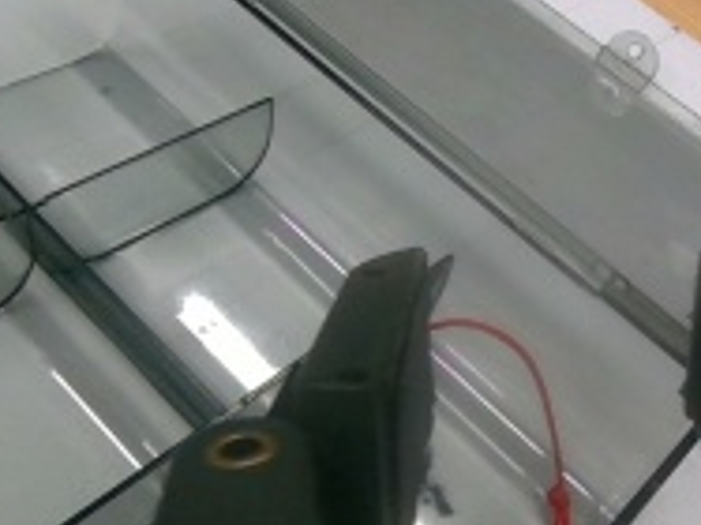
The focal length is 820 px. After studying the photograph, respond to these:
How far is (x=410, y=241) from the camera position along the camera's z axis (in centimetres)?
20.6

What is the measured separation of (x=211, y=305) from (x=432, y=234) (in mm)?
58

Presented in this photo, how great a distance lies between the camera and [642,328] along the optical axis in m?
0.145

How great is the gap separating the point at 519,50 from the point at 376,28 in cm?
4.7

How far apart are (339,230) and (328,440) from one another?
0.135 meters

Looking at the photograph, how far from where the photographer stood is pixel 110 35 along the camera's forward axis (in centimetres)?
23.5

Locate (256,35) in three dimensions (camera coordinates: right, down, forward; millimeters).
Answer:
(-20, -52, 195)

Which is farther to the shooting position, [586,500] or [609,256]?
[609,256]

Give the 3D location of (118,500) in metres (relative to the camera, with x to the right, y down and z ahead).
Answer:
(-0.033, 0.035, 0.124)

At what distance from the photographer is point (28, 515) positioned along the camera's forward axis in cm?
15.6

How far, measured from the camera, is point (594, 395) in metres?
0.183

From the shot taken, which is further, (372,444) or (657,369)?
(657,369)

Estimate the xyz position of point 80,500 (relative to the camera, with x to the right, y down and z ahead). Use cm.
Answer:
(-4.8, 4.4, 15.9)

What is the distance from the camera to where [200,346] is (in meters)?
0.181

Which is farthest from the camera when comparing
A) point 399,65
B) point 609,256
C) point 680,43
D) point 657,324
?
point 680,43

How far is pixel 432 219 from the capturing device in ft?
0.695

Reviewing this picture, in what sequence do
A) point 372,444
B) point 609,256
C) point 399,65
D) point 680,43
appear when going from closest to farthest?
point 372,444 → point 609,256 → point 399,65 → point 680,43

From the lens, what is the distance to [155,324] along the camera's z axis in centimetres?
18.4

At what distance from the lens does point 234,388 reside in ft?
0.576

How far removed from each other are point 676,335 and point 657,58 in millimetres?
166

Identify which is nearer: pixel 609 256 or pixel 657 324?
pixel 657 324

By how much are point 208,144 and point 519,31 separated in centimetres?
13.1

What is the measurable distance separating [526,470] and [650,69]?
0.542 ft
